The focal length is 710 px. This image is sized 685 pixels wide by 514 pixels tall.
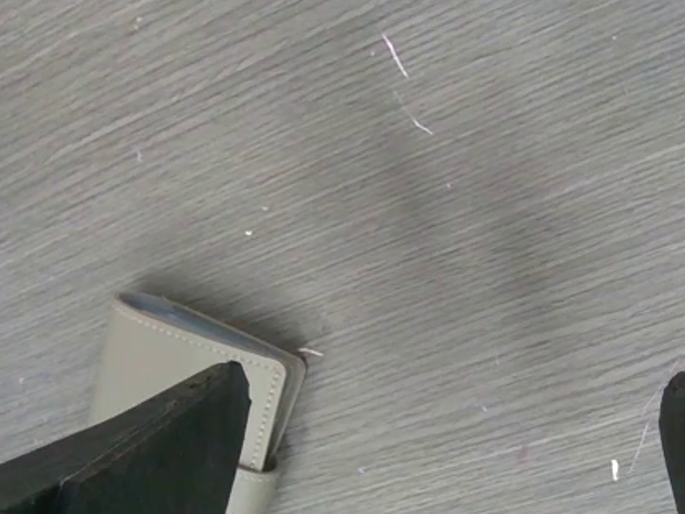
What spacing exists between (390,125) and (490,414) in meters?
0.112

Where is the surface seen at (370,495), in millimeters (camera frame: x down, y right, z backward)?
(95, 12, -279)

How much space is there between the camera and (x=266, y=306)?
28.1 cm

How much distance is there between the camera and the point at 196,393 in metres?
0.131

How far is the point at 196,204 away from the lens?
11.18 inches

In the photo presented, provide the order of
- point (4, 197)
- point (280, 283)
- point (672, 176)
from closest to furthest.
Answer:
point (672, 176), point (280, 283), point (4, 197)

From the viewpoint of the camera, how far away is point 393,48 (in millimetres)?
253

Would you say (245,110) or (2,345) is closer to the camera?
(245,110)

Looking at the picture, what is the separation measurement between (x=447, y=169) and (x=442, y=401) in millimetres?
86

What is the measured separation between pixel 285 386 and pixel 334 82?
4.33 inches

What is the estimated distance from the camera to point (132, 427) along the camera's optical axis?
4.45 inches

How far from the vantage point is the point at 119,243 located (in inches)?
11.65

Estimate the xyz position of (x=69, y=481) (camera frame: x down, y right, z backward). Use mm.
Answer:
(27, -33, -91)

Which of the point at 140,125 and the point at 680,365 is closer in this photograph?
the point at 680,365

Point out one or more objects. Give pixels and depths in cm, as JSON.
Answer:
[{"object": "card holder", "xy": [171, 360], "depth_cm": 26.6}]

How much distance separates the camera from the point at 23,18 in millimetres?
295

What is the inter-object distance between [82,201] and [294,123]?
0.092 metres

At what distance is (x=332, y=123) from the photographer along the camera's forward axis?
263mm
